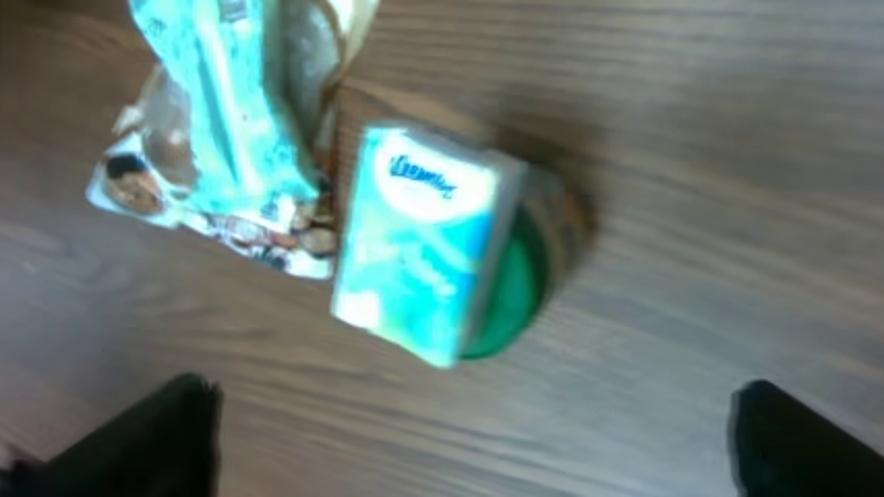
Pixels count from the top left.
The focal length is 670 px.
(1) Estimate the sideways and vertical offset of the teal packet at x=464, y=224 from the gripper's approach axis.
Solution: 10 millimeters left, 37 millimeters down
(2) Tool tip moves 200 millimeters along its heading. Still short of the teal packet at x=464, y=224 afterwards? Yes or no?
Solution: No
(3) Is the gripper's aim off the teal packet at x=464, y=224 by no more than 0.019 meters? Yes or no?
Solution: No
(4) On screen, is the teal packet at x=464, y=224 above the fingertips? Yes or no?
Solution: Yes
